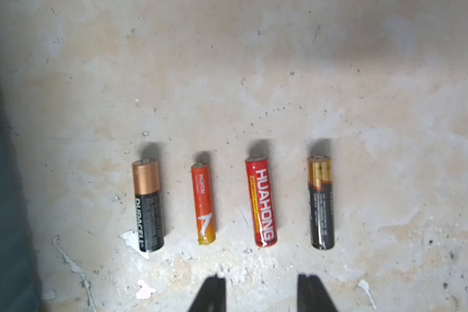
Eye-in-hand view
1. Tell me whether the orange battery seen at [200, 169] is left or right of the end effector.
For the orange battery seen at [200, 169], it's left.
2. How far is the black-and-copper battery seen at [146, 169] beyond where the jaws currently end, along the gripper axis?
That'd be 8.6 centimeters.
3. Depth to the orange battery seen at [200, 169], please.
18.4 centimeters.
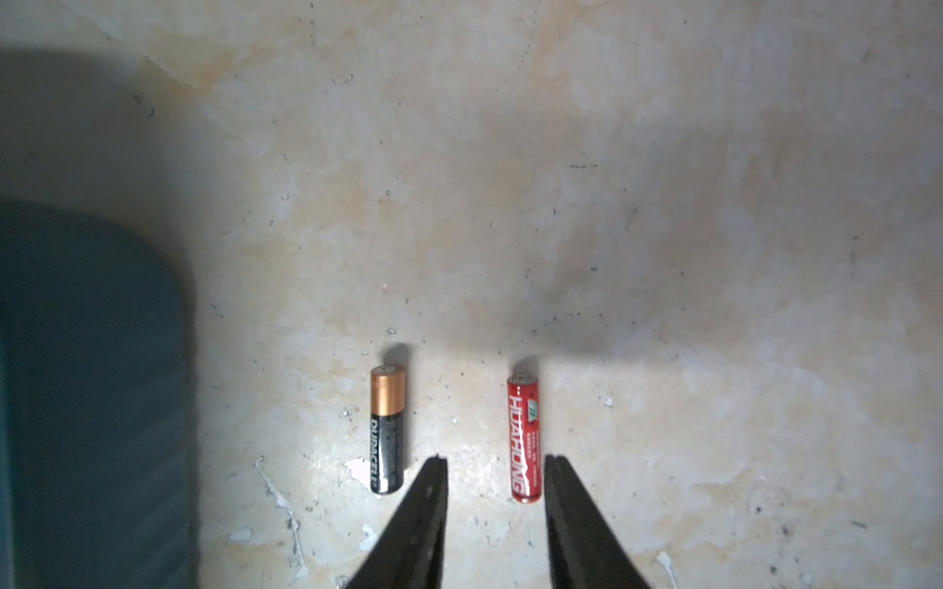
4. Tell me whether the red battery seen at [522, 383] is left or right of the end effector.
For the red battery seen at [522, 383], it's right.
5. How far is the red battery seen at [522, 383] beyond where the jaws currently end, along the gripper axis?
That'd be 4.5 centimeters.
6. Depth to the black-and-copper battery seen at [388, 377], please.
13.4 centimeters.
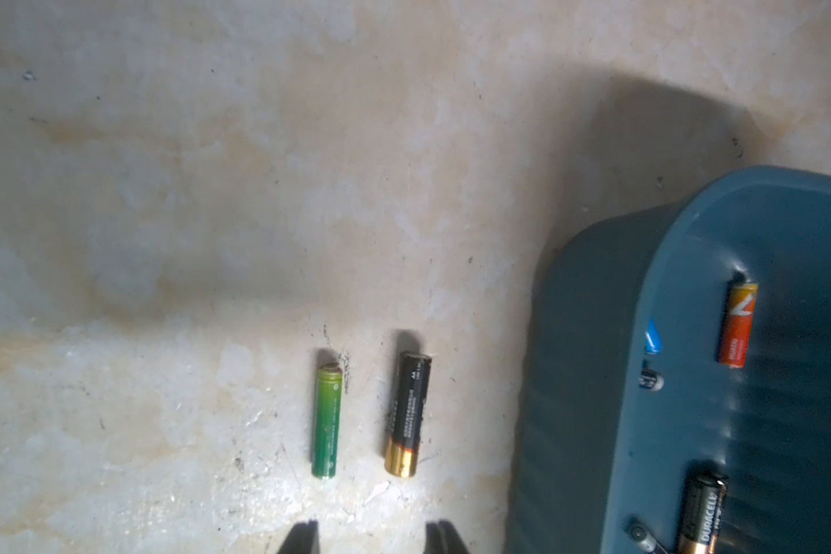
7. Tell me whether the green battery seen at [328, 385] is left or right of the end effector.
For the green battery seen at [328, 385], it's left.
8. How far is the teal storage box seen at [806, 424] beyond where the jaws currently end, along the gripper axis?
That'd be 9.2 centimeters.
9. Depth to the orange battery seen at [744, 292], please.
20.5 centimeters.
